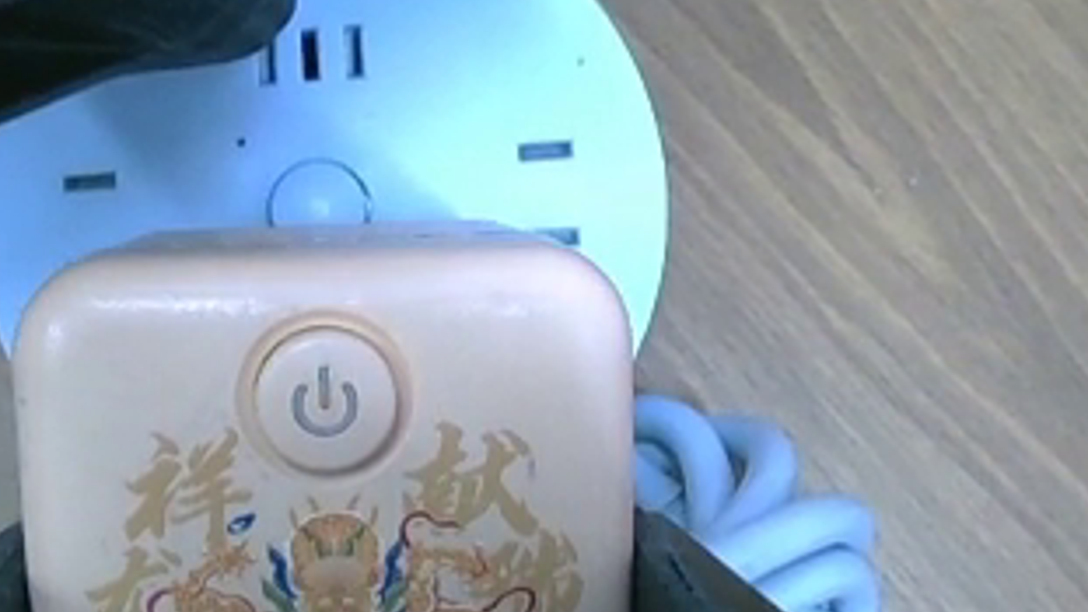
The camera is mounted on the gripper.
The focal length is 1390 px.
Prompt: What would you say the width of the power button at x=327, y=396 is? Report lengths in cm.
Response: About 1.3 cm.

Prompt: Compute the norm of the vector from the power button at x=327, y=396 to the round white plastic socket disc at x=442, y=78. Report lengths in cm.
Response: About 8.7 cm.

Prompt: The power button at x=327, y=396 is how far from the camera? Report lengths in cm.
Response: About 12.5 cm.

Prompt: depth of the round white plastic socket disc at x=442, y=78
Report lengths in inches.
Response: About 7.8 in.

